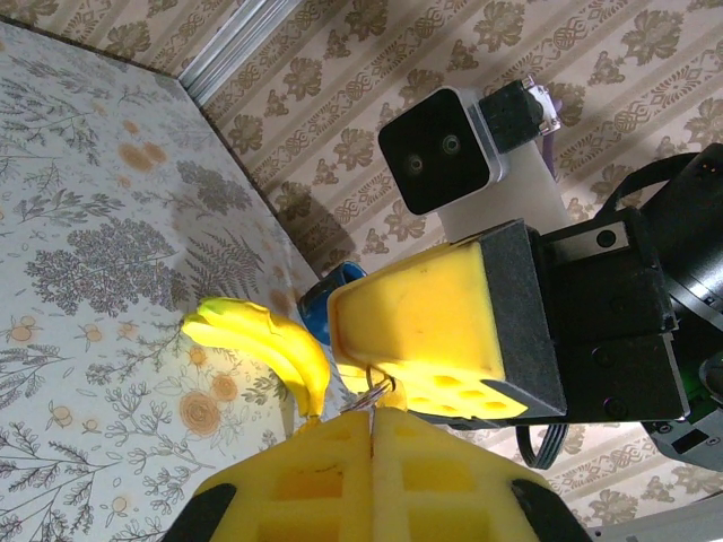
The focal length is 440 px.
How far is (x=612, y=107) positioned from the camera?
0.586 metres

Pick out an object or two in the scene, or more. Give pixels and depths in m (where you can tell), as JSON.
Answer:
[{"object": "yellow banana", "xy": [267, 338], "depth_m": 0.422}, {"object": "wire ring", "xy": [382, 393]}]

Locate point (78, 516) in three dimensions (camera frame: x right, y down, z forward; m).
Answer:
(-0.169, 0.145, 0.257)

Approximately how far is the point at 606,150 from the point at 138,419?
631mm

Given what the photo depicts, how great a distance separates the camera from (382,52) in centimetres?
66.4

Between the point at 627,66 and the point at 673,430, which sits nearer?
the point at 673,430

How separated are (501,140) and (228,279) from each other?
405 mm

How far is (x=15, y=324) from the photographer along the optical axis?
291 millimetres

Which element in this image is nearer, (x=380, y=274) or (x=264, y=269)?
(x=380, y=274)

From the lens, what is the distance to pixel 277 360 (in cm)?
45.2

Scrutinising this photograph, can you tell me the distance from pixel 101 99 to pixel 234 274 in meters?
0.257

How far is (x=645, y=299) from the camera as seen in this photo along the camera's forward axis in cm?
13.3

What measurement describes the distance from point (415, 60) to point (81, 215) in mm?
496

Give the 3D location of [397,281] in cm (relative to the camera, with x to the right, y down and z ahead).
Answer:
(0.8, 0.2, 10.6)

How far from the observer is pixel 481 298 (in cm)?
10.5

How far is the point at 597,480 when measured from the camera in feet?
2.079

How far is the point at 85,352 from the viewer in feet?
1.044

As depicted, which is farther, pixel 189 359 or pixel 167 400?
pixel 189 359
